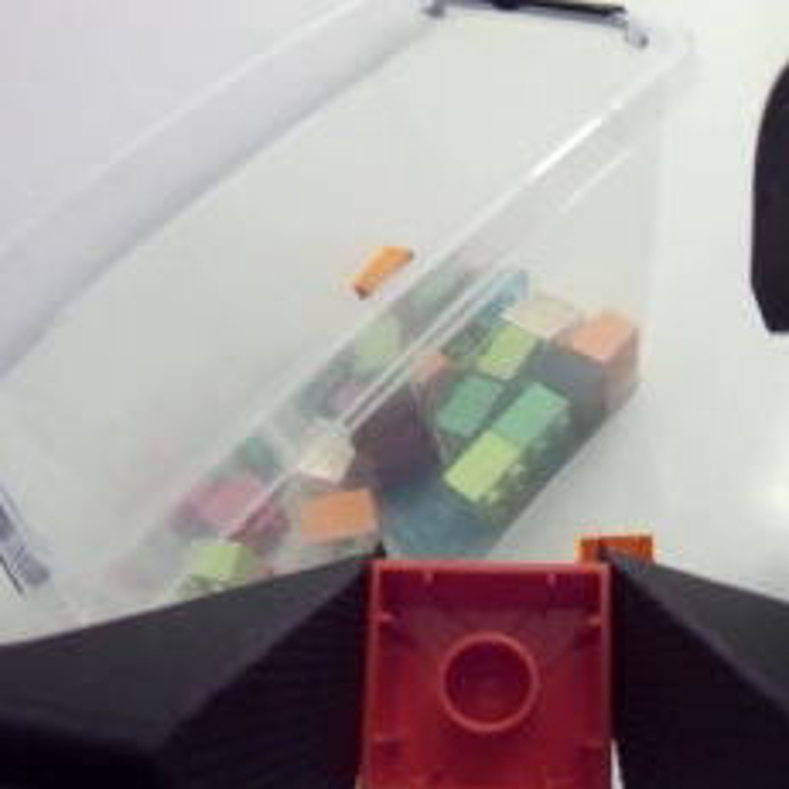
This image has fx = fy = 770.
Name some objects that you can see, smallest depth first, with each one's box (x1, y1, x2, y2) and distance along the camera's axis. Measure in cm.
green block: [352, 314, 403, 372], 19.0 cm
green block: [188, 540, 256, 587], 19.7 cm
green block: [400, 263, 475, 324], 20.0 cm
orange block: [297, 488, 379, 546], 23.3 cm
dark red block: [352, 386, 441, 488], 23.8 cm
green block: [434, 376, 502, 441], 26.3 cm
green block: [475, 324, 536, 383], 26.8 cm
green block: [444, 434, 523, 512], 29.6 cm
green block: [492, 383, 570, 454], 31.3 cm
orange block: [564, 311, 639, 365], 32.9 cm

